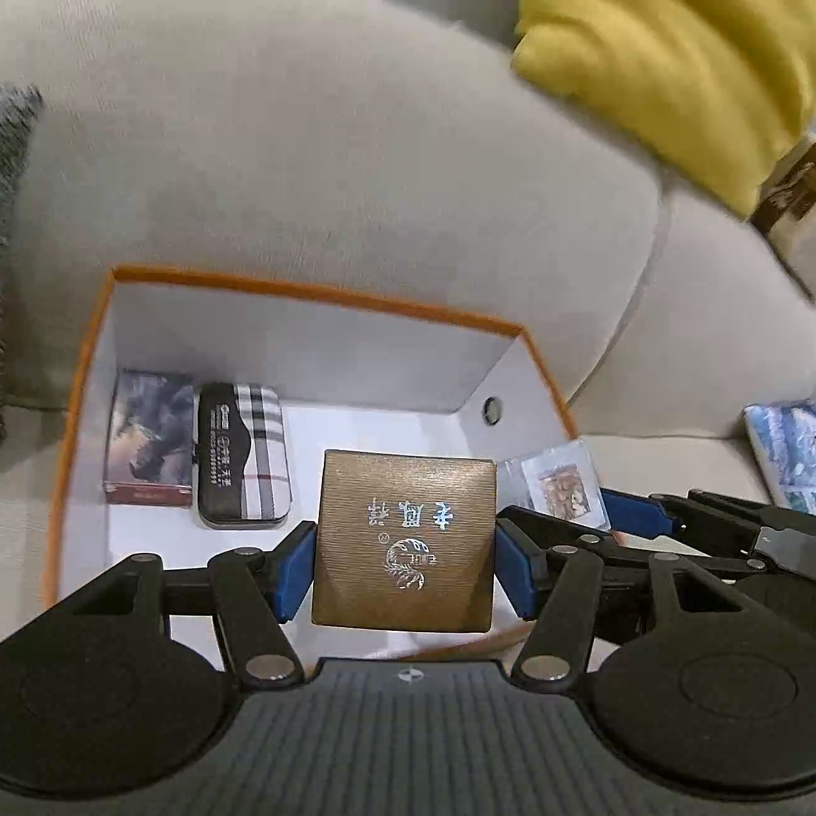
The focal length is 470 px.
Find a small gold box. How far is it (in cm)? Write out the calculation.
Location: (405, 536)
Opposite edges: (318, 537), (492, 548)
Apparent size = sqrt((492 - 318)**2 + (548 - 537)**2) = 174 px
Physical size ~ 5.0 cm
Distance from the camera = focal length * physical size / apparent size = 470 * 5.0 / 174 = 13.5 cm
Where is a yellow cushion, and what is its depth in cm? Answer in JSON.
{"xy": [719, 86], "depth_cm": 27.9}
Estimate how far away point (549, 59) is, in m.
0.26
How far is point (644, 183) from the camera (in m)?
0.35
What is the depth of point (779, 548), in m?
0.14
